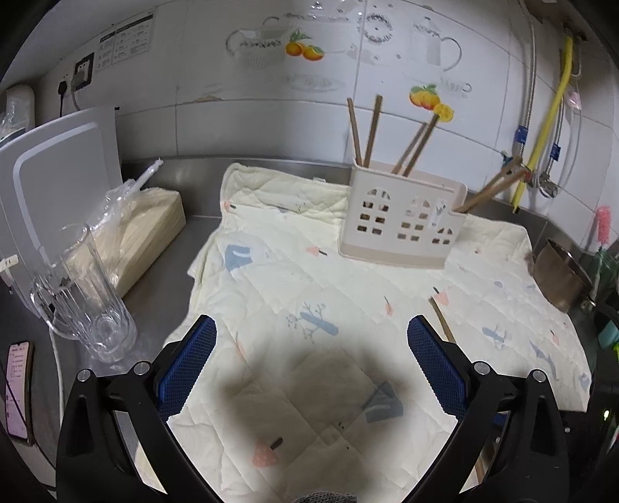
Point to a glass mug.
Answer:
[83, 290]

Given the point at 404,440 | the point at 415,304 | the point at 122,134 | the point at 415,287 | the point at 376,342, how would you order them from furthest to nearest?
the point at 122,134 → the point at 415,287 → the point at 415,304 → the point at 376,342 → the point at 404,440

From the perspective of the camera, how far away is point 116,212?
25.6cm

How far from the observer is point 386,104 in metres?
0.35

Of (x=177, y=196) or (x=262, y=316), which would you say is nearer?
(x=262, y=316)

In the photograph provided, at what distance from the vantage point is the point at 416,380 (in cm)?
20.3

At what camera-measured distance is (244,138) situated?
38.7 cm

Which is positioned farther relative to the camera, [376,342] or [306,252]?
[306,252]

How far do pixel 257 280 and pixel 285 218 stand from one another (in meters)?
0.14

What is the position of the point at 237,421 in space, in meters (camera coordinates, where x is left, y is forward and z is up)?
(0.062, 0.155, -0.145)

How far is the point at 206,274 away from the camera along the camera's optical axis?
282 mm

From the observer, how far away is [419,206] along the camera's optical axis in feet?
1.00

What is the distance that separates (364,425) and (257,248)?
271mm

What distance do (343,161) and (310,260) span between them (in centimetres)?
19.9

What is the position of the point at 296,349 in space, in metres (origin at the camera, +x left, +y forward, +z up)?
(0.016, 0.227, -0.101)

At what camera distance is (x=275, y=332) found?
240 millimetres

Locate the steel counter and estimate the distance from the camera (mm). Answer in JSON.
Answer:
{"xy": [170, 271], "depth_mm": 307}

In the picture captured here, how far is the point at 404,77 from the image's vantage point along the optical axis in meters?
0.32

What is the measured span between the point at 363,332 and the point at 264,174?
0.940 ft
